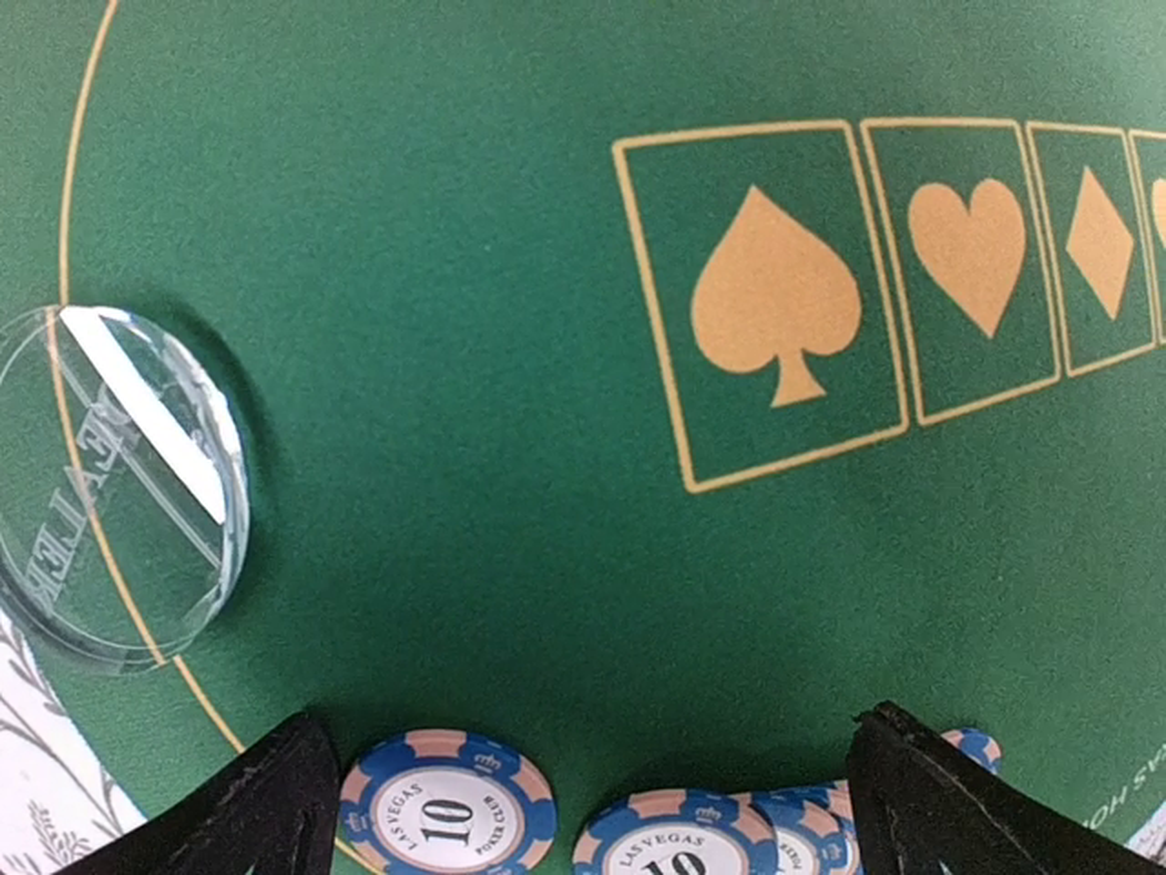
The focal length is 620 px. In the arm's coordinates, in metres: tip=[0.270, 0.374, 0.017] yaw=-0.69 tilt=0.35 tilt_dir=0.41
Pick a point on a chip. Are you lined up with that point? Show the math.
Chip: at (439, 801)
Spot straight below the gripper: (588, 733)
Offset right in the picture ≈ -0.027 m
Offset up in the picture ≈ -0.009 m
Picture right, in the arm's axes = (cos(yaw), sin(yaw)) = (cos(-0.69), sin(-0.69)) = (0.771, -0.637)
Picture up, in the arm's axes = (-sin(yaw), cos(yaw)) = (0.637, 0.771)
Move = offset right × picture right + offset up × picture up = -0.027 × (0.771, -0.637) + (-0.009) × (0.637, 0.771) = (-0.027, 0.010) m
Target = tip + move = (0.270, 0.374) + (-0.027, 0.010) = (0.243, 0.384) m
Distance to move = √((-0.027)² + 0.010²) = 0.029 m
Lined up (within 0.02 m)? 0.029 ≥ 0.02, so no
